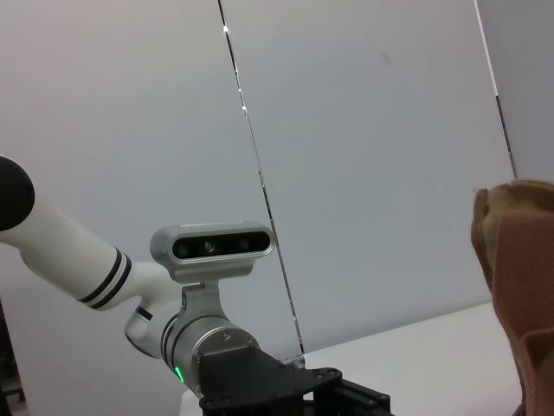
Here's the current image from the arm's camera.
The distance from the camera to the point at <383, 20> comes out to 87.6 cm.
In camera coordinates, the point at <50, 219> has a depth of 45.4 cm.
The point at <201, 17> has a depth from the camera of 83.4 cm.
